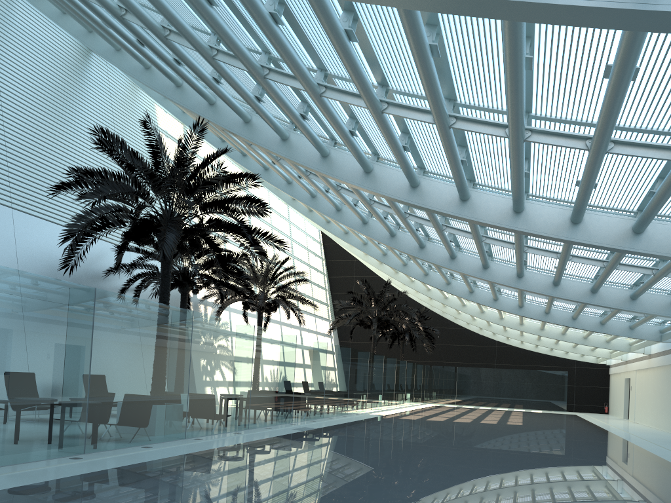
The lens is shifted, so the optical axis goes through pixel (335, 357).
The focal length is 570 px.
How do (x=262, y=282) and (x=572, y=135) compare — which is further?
(x=262, y=282)

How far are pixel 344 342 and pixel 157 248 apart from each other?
3032 centimetres

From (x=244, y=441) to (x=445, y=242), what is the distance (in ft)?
23.0

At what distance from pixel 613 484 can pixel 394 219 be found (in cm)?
976

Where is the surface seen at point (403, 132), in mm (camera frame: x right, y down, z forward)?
(1076, -3575, 9066)

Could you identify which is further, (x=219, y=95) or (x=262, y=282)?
(x=262, y=282)

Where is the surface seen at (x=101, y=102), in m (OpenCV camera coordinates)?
(-8.49, -9.28, 20.77)

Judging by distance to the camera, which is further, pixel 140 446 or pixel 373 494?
pixel 140 446

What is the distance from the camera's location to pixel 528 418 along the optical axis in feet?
90.2

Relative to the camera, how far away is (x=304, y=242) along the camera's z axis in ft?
131

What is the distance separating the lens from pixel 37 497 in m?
6.16

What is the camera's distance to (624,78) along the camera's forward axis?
508cm

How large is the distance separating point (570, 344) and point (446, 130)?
27.4 m

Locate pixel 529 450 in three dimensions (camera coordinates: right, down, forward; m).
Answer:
(4.54, 2.18, 13.34)

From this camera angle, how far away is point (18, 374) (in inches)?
306

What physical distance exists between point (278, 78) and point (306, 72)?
89cm

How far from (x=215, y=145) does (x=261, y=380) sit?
8.77 meters

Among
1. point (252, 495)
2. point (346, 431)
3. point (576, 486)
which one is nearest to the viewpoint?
point (252, 495)

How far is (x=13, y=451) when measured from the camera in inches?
305

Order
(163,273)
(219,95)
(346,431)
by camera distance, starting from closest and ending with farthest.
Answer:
(219,95), (163,273), (346,431)

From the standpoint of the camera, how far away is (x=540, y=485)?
8.61m

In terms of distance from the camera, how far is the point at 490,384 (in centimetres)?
3848

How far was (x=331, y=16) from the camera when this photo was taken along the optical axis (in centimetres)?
568
